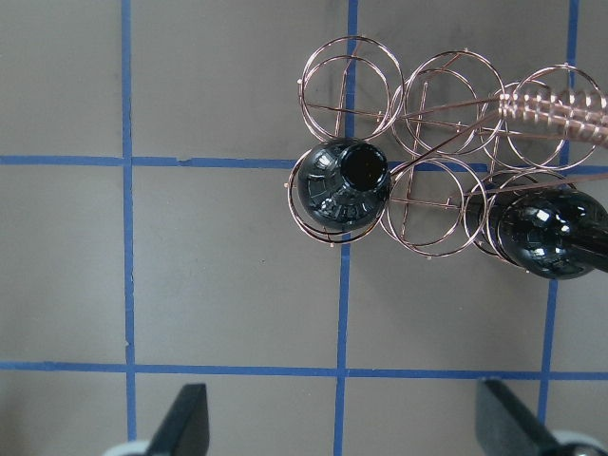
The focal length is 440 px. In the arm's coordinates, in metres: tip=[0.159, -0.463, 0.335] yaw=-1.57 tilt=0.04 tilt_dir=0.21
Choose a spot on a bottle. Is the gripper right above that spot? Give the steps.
Bottle: pixel (343, 175)
Spot straight below the gripper: (320, 263)
Error right in the image ≈ 0.009 m
Error up in the image ≈ 0.083 m
Image right, in the arm's axes = (cos(yaw), sin(yaw)) = (cos(-1.57), sin(-1.57)) = (0.001, -1.000)
Image up, in the arm's axes = (-sin(yaw), cos(yaw)) = (1.000, 0.001)
Move = error right × image right + error up × image up = 0.009 × (0.001, -1.000) + 0.083 × (1.000, 0.001) = (0.083, -0.009) m
New position = tip + move = (0.159, -0.463) + (0.083, -0.009) = (0.242, -0.472) m
Distance to move = √(0.083² + (-0.009)²) = 0.083 m
Lined up (within 0.02 m)? 0.083 ≥ 0.02, so no
